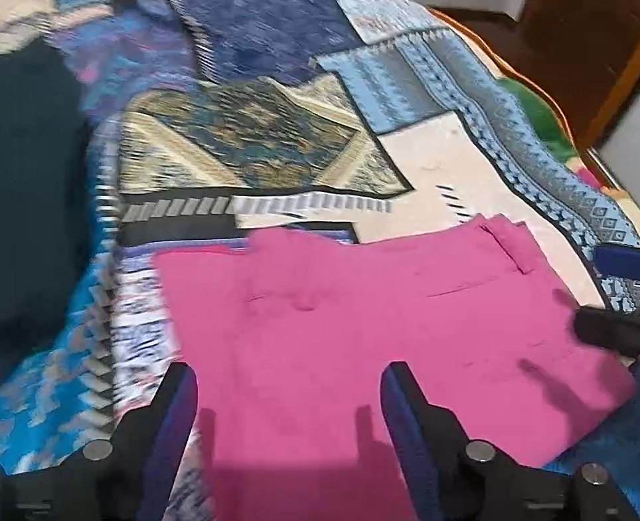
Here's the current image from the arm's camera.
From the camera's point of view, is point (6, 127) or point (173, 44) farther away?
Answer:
I'd go with point (173, 44).
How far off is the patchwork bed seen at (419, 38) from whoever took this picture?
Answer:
I'd estimate 45.1 cm.
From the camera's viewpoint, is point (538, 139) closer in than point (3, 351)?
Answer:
No
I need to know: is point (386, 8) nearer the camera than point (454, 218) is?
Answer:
No
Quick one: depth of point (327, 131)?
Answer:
38.8 cm, roughly.
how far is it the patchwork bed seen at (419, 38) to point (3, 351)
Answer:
About 53.3 cm apart.
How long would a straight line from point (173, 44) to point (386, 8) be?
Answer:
Straight line: 28.3 cm.
